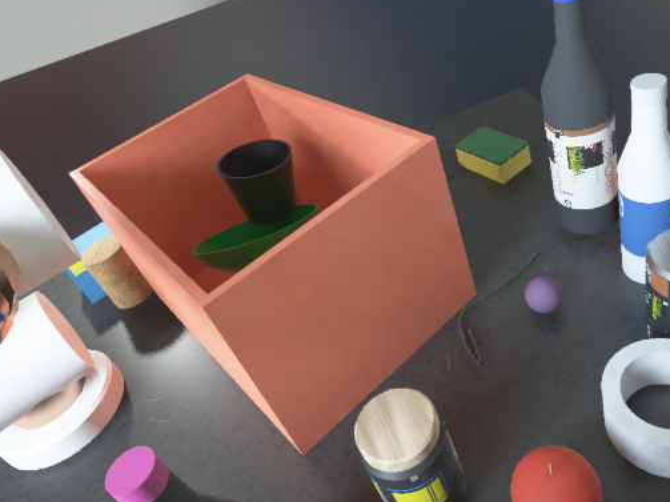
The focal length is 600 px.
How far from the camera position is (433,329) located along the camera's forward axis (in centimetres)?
66.9

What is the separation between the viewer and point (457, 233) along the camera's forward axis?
63.3 cm

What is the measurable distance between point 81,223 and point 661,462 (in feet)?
8.414

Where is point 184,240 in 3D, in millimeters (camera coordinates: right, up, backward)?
(-207, 16, -875)

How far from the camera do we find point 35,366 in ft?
2.228

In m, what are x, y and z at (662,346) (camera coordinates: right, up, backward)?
(0.291, -0.086, -0.507)

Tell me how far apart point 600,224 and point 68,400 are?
64.8 centimetres

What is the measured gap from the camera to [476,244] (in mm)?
757

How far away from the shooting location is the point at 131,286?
88.8 cm

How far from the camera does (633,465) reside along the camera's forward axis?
49.1 centimetres

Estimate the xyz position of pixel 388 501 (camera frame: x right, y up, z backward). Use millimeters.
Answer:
(45, -202, -497)

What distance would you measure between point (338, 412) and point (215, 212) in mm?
382

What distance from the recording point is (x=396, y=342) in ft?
2.097

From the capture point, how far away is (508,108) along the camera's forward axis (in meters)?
0.977

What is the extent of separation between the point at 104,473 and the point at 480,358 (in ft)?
1.374

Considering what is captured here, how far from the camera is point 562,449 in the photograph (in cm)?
46.6
